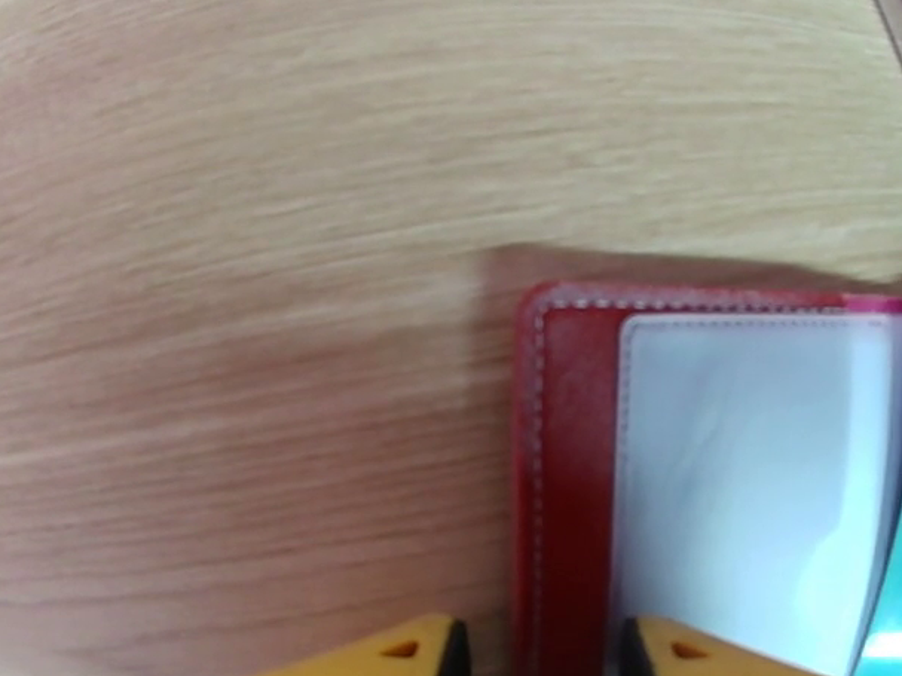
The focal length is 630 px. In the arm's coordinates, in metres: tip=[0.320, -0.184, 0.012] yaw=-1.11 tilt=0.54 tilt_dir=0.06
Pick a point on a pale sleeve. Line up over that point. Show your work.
Pale sleeve: at (754, 494)
Spot straight below the gripper: (551, 638)
Error right in the picture ≈ 0.033 m
Error up in the picture ≈ 0.023 m
Picture right, in the arm's axes = (cos(yaw), sin(yaw)) = (cos(-1.11), sin(-1.11)) = (0.445, -0.896)
Picture up, in the arm's axes = (-sin(yaw), cos(yaw)) = (0.896, 0.445)
Move = error right × picture right + error up × picture up = 0.033 × (0.445, -0.896) + 0.023 × (0.896, 0.445) = (0.035, -0.019) m
Target = tip + move = (0.320, -0.184) + (0.035, -0.019) = (0.355, -0.203) m
Length of the move = √(0.035² + (-0.019)²) = 0.040 m
Lined up before moving (within 0.02 m)? 0.040 ≥ 0.02, so no
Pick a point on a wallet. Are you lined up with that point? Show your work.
Wallet: at (572, 464)
Spot straight below the gripper: (551, 638)
Error right in the picture ≈ 0.002 m
Error up in the picture ≈ 0.030 m
Picture right, in the arm's axes = (cos(yaw), sin(yaw)) = (cos(-1.11), sin(-1.11)) = (0.445, -0.896)
Picture up, in the arm's axes = (-sin(yaw), cos(yaw)) = (0.896, 0.445)
Move = error right × picture right + error up × picture up = 0.002 × (0.445, -0.896) + 0.030 × (0.896, 0.445) = (0.028, 0.012) m
Target = tip + move = (0.320, -0.184) + (0.028, 0.012) = (0.348, -0.172) m
Length of the move = √(0.028² + 0.012²) = 0.030 m
Lined up (within 0.02 m)? 0.030 ≥ 0.02, so no
